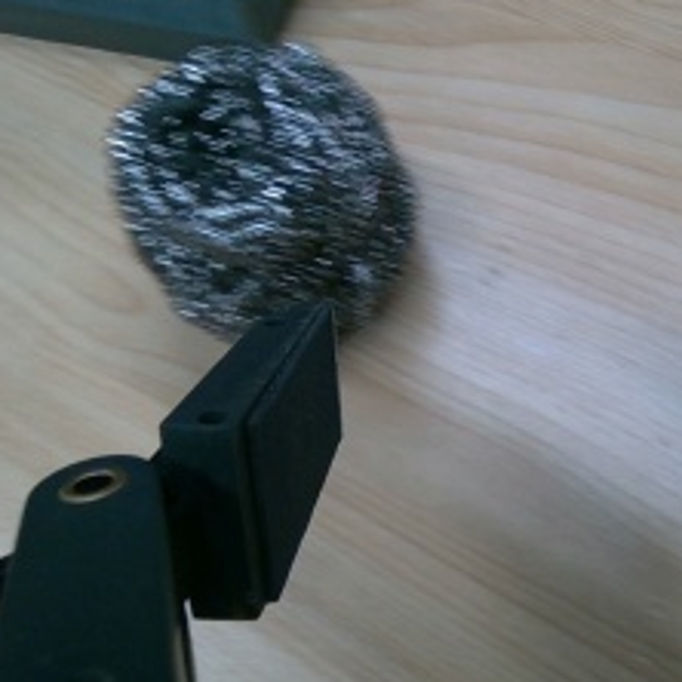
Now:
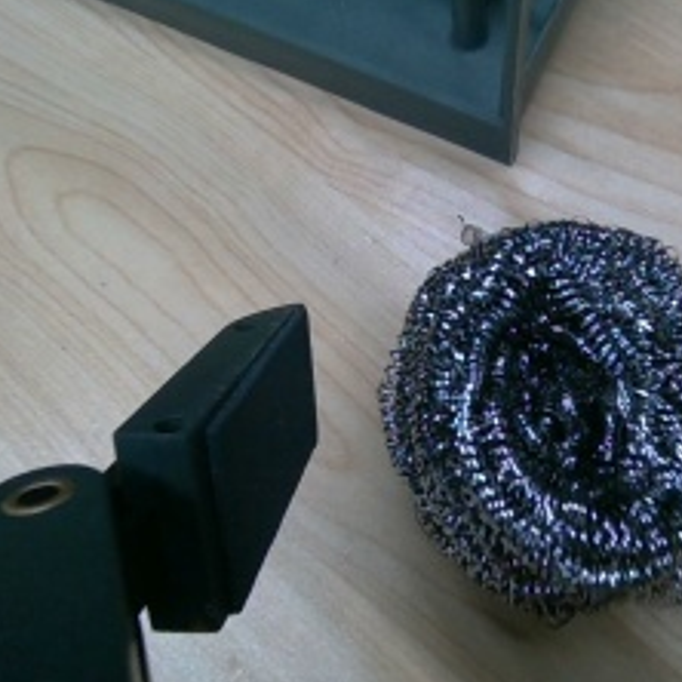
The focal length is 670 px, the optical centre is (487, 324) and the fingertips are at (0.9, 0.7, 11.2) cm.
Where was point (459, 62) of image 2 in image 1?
out of view
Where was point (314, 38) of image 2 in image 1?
[94, 5]
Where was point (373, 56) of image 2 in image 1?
[141, 9]
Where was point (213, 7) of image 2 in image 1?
out of view
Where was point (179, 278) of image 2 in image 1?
out of view
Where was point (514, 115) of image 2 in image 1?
[255, 27]
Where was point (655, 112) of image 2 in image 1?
[388, 20]
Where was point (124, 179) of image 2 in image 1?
out of view
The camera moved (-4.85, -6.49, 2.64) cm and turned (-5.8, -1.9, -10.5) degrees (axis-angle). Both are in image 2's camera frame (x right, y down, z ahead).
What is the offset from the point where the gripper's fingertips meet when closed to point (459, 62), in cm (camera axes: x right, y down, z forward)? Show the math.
In image 1: out of view, so can't triangulate
Estimated depth ≈ 16.0 cm
Right of the camera = (x − centre x) × depth ÷ focal length = (459 − 487) × 16.0 ÷ 670 = -0.7 cm
Down from the camera = (y − centre y) × depth ÷ focal length = (62 − 324) × 16.0 ÷ 670 = -6.3 cm
Offset = (right, down, depth) − fingertips = (-0.7, -6.3, 16.0) − (0.9, 0.7, 11.2) = (-1.6, -7.0, 4.8) cm
Between the fingers? no
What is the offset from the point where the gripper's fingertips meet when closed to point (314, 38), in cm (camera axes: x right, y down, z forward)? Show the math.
In image 1: (94, 5)
Lens distortion: small
Corrected for the turn = (94, 5) rotated by (5.8, 1.9, 10.5) degrees = (174, -145)
Parallax in y = -145 − 38 = -183 px
Pixels from centre = -145 − 324 = -469 px
Depth = (focal length × move down − pixels from centre × move ahead) ÷ parallax = (670 × (-6.49) − (-469) × 2.64) ÷ (-183) = (-4348.3 − (-1238.16)) ÷ (-183) = -3110.14 ÷ (-183) = 17.0 cm
Right of the camera = (x − centre x) × depth ÷ focal length = (314 − 487) × 17.0 ÷ 670 = -4.4 cm
Down from the camera = (y − centre y) × depth ÷ focal length = (38 − 324) × 17.0 ÷ 670 = -7.3 cm
Offset = (right, down, depth) − fingertips = (-4.4, -7.3, 17.0) − (0.9, 0.7, 11.2) = (-5.3, -8.0, 5.8) cm
Between the fingers? no
